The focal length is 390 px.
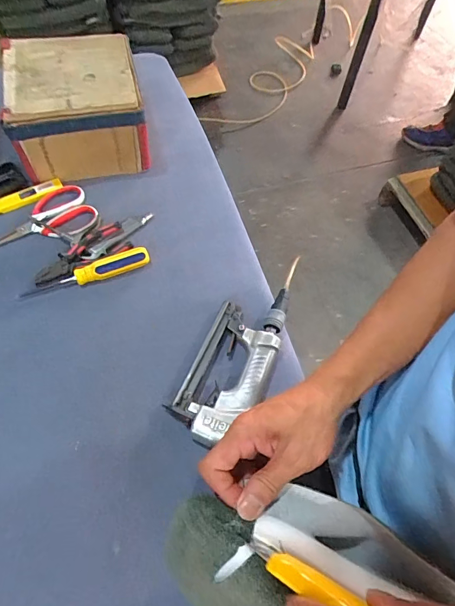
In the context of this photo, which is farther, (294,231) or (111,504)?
(294,231)

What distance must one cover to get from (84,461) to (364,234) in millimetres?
1501

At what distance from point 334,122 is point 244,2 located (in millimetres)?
1052

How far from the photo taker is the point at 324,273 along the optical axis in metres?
1.550

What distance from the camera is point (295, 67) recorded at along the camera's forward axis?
231.2 centimetres

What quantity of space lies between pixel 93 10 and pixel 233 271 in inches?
60.12

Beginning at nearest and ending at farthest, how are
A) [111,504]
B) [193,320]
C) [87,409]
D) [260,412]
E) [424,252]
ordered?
1. [260,412]
2. [424,252]
3. [111,504]
4. [87,409]
5. [193,320]

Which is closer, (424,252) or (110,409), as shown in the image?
(424,252)

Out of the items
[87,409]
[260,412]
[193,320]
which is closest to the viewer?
[260,412]

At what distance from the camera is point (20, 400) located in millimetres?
505

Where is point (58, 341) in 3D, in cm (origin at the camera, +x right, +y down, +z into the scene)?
(-23.4, 5.3, 53.4)

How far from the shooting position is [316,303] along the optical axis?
4.845 ft

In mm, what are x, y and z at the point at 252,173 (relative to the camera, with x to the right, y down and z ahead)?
(112, -581, 1755)

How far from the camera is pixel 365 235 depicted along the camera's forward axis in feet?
5.478

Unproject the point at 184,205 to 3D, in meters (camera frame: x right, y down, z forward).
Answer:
(-0.076, -0.173, 0.693)

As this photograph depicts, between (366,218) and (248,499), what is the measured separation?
1.615 m

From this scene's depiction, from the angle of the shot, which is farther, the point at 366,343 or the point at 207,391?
the point at 207,391

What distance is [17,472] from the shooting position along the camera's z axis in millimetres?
469

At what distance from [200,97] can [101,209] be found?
1.584 meters

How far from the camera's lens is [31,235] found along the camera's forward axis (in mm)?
631

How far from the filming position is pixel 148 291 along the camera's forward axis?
23.64 inches

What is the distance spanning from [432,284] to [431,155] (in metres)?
1.734

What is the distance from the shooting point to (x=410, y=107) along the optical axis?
7.165 ft
